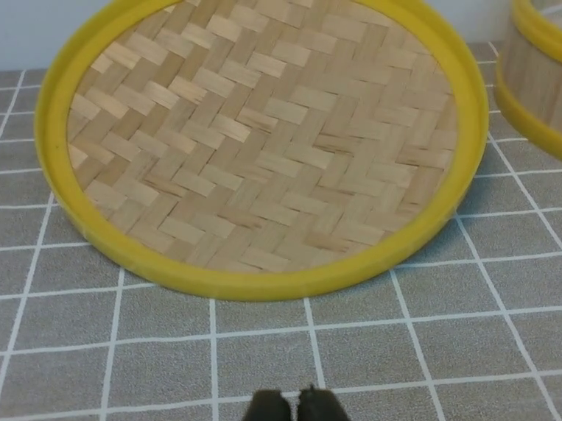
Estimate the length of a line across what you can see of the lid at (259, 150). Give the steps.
Real size ≈ 24.1 cm
Edge pixels: (37, 150), (484, 150)
Size in the image = 484 - 37 = 447 px
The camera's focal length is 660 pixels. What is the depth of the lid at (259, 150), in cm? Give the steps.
Distance from the camera = focal length · real size / size in the image = 660 · 24.1 / 447 = 35.6 cm
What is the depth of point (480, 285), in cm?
34.2
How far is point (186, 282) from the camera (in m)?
0.331
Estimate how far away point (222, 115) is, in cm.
39.8
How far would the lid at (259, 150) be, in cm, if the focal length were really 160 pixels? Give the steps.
Distance from the camera = focal length · real size / size in the image = 160 · 24.1 / 447 = 8.6 cm
